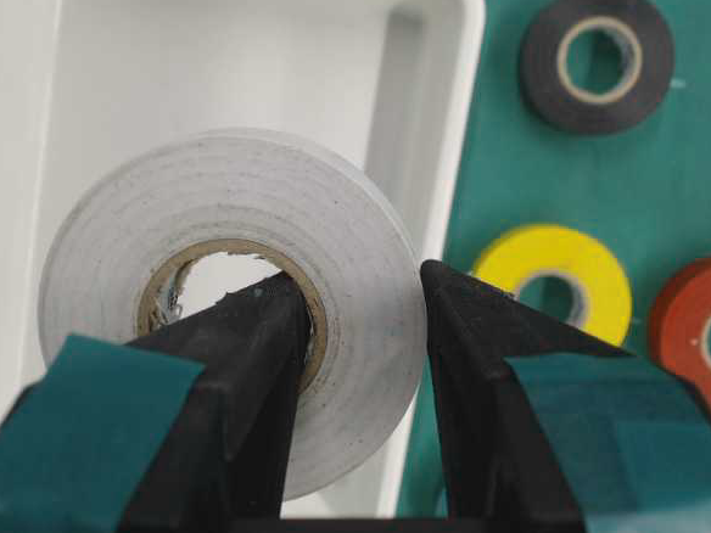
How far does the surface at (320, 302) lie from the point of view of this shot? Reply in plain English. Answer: The camera sees the surface at (320, 302) at a depth of 0.145 metres.
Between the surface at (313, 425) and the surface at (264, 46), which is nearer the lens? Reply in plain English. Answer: Out of the surface at (264, 46) and the surface at (313, 425), closest to the camera is the surface at (313, 425).
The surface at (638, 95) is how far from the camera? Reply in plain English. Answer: The camera is separated from the surface at (638, 95) by 0.349 metres.
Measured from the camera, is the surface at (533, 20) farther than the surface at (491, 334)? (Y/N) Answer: Y.
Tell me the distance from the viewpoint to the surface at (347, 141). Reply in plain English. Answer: The distance from the camera to the surface at (347, 141) comes out to 0.379 metres.
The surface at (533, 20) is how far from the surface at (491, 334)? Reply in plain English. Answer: The estimated distance from the surface at (533, 20) to the surface at (491, 334) is 0.278 metres.
